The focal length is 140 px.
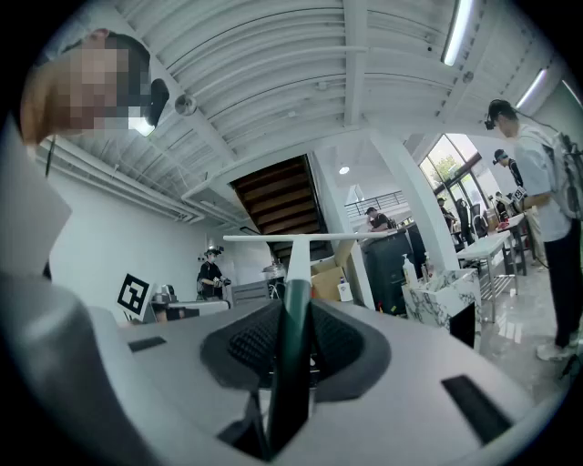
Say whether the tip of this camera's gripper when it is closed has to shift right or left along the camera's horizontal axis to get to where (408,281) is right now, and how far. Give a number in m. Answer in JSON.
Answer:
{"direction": "right", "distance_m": 0.944}

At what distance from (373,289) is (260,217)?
90.14 inches

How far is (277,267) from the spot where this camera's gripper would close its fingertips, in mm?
2443

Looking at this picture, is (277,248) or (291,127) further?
(277,248)

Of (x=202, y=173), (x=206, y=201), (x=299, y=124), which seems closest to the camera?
(x=299, y=124)

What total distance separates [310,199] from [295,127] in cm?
128.7

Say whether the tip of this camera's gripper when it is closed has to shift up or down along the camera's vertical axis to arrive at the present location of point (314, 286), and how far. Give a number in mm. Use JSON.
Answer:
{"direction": "down", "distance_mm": 428}

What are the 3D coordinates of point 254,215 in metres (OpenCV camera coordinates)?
(-0.811, -0.311, 2.615)

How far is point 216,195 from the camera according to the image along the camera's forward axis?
236.0 cm

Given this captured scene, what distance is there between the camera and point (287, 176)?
2.21 m

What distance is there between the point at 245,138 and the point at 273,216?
145.9 cm

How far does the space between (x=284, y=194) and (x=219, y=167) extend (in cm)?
119.4

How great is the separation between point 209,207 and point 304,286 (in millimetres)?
2884

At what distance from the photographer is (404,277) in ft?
4.06

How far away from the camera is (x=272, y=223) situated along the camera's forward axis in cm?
284.3

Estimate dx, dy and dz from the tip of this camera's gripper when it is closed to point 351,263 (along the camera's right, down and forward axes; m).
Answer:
(0.636, 0.318, 1.373)

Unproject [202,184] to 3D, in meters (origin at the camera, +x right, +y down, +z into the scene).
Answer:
(-1.362, -0.684, 1.720)

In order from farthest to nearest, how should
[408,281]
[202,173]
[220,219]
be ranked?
[220,219] → [202,173] → [408,281]

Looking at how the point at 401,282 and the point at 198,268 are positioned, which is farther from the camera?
the point at 198,268

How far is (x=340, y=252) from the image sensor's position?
1402 mm

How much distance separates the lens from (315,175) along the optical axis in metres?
2.39

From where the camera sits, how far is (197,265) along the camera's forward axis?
2404mm

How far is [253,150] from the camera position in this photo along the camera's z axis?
166.8cm

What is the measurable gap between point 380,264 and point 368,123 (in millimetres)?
1873

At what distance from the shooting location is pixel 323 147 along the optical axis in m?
1.73

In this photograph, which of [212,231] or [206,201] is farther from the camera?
[212,231]

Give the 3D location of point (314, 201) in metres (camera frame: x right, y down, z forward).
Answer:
(0.344, -0.540, 2.463)
